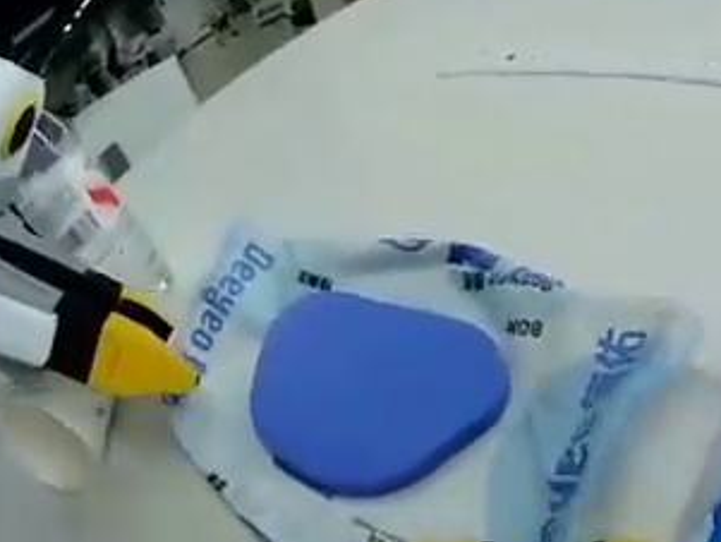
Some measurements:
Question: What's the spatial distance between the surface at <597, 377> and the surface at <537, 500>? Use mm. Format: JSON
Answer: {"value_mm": 39}

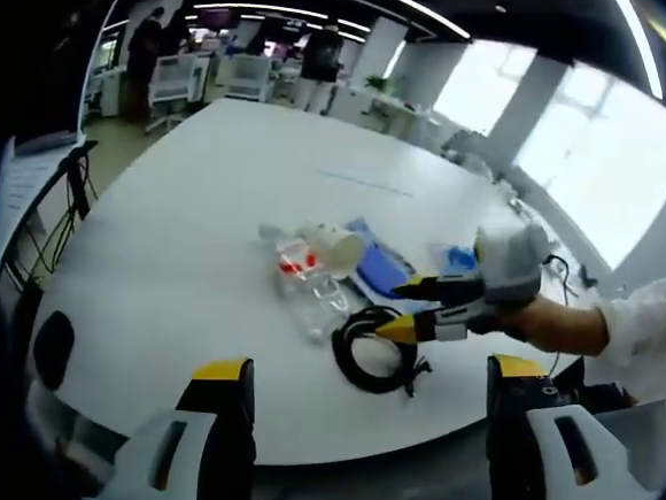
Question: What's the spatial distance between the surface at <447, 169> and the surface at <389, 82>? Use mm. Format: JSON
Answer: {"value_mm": 2828}

